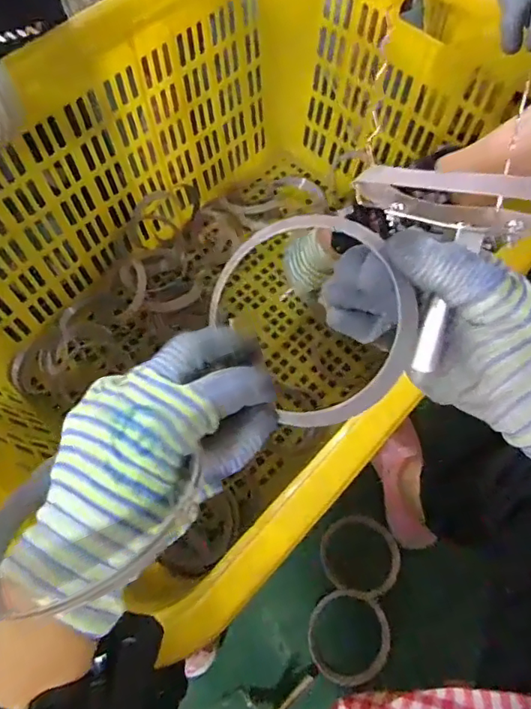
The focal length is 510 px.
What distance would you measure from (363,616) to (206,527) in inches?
10.06

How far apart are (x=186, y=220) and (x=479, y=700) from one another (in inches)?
33.06

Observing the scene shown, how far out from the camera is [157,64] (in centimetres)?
72.4

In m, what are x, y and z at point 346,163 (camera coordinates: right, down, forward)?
(0.162, -0.380, 1.007)

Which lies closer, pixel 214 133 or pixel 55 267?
pixel 55 267

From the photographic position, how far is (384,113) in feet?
2.851

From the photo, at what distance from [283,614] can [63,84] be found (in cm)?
77.7

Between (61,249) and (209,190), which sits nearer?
(61,249)

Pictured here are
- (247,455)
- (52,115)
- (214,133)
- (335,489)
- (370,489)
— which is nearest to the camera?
(247,455)

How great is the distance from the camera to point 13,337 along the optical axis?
83.3 centimetres

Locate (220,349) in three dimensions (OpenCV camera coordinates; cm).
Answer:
(-2.3, -0.3, 26.2)

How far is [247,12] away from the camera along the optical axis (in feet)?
2.613

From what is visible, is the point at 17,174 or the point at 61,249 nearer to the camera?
the point at 17,174

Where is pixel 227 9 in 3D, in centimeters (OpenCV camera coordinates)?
(-5.7, -51.9, 75.9)

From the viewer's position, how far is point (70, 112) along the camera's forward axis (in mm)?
668

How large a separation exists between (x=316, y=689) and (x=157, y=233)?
0.766 m

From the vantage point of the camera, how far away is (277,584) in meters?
0.762

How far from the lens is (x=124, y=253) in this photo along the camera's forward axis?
90.2 centimetres

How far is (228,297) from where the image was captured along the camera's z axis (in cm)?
93.3

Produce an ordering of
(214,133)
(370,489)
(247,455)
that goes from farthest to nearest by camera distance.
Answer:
(214,133), (370,489), (247,455)

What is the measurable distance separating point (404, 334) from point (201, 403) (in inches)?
4.15

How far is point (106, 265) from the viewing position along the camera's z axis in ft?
2.914

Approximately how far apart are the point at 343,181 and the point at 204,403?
0.907 meters
